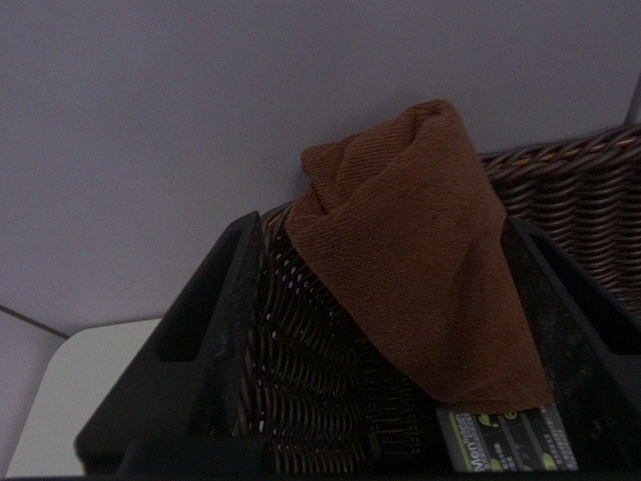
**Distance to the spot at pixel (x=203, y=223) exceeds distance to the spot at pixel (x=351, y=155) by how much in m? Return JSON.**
{"result_m": 0.068}

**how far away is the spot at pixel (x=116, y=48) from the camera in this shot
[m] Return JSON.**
{"result_m": 0.168}

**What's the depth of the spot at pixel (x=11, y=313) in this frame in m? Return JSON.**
{"result_m": 0.329}

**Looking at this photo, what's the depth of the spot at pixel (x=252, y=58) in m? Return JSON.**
{"result_m": 0.170}

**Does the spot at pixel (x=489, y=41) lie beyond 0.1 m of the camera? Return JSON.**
{"result": true}

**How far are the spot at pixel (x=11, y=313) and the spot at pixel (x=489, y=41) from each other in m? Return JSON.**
{"result_m": 0.361}

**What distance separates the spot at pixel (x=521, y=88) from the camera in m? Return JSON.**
{"result_m": 0.175}

